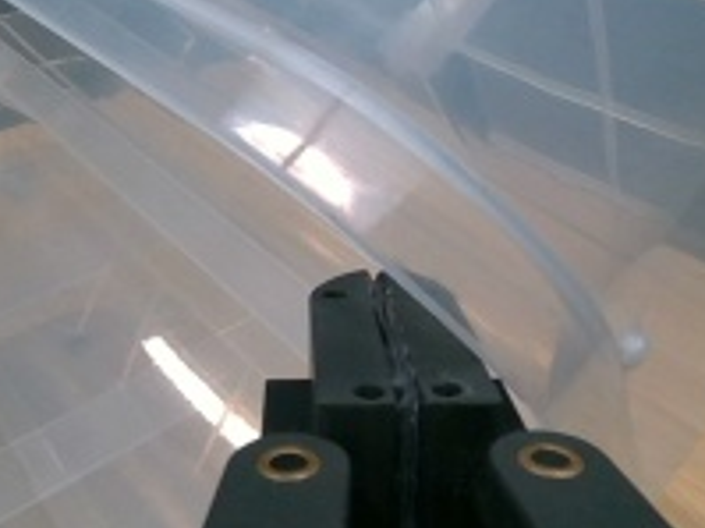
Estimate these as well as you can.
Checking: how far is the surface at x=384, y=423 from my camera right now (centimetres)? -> 8.0 centimetres
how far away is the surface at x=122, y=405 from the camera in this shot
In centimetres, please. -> 35.0 centimetres
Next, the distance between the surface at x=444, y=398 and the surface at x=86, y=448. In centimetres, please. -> 29.0 centimetres
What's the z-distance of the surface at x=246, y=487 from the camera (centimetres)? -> 6.6 centimetres
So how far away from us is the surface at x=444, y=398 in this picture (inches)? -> 3.1 inches
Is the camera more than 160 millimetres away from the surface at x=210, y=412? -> yep
